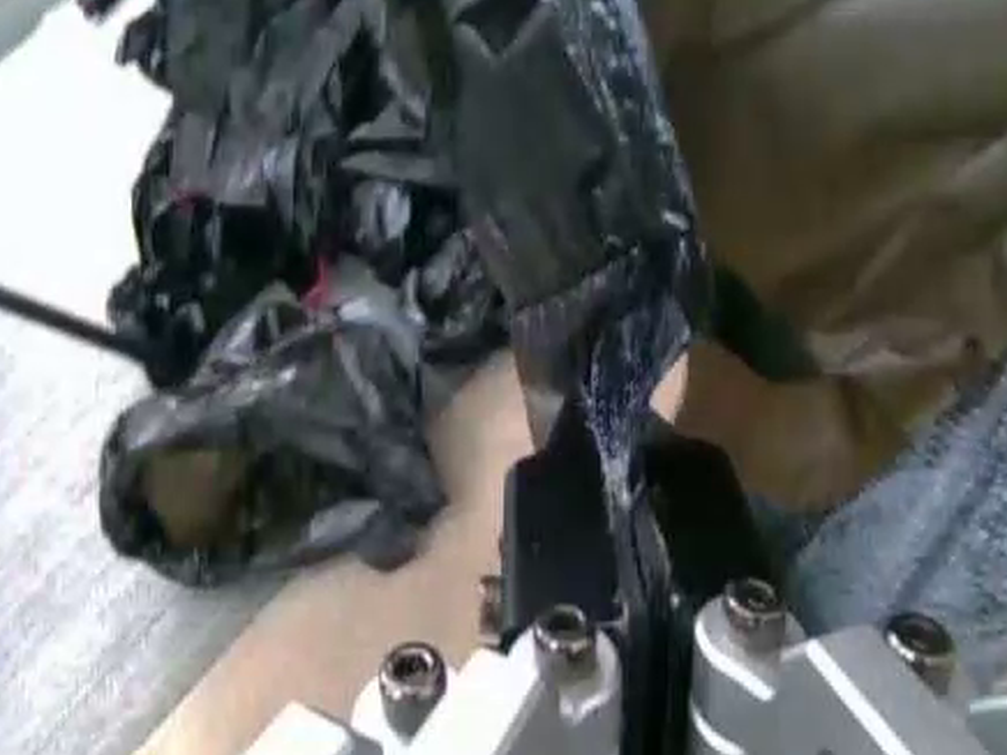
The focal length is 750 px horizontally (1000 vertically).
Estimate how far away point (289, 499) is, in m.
0.779
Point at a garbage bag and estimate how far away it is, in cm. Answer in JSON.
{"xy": [232, 486], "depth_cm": 83.9}
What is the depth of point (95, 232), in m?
1.309
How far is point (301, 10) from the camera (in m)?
0.902
